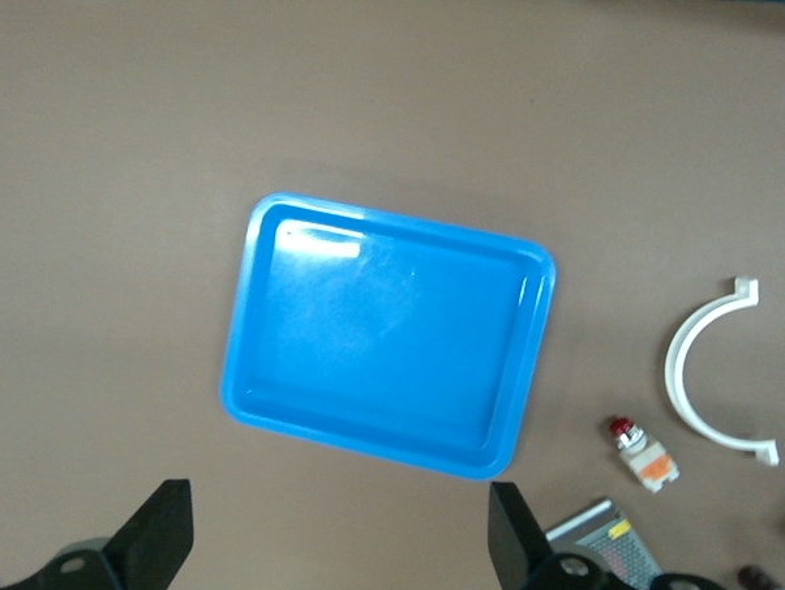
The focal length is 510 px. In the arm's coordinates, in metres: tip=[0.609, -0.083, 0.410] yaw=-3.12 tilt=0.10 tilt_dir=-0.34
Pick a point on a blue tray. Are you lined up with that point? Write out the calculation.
Blue tray: pixel (386, 333)
Where the gripper would land: (399, 354)
Error right in the image: about -0.014 m
Error up in the image: about 0.023 m
Image right, in the arm's axes = (cos(yaw), sin(yaw)) = (cos(-3.12), sin(-3.12)) = (-1.000, -0.022)
Image up, in the arm's axes = (-sin(yaw), cos(yaw)) = (0.022, -1.000)
Move = error right * image right + error up * image up = -0.014 * (-1.000, -0.022) + 0.023 * (0.022, -1.000) = (0.015, -0.023) m
New position = tip + move = (0.609, -0.083) + (0.015, -0.023) = (0.624, -0.106) m
Length of the move = sqrt(0.015^2 + (-0.023)^2) = 0.027 m
Lined up (within 0.02 m)? 0.027 >= 0.02, so no
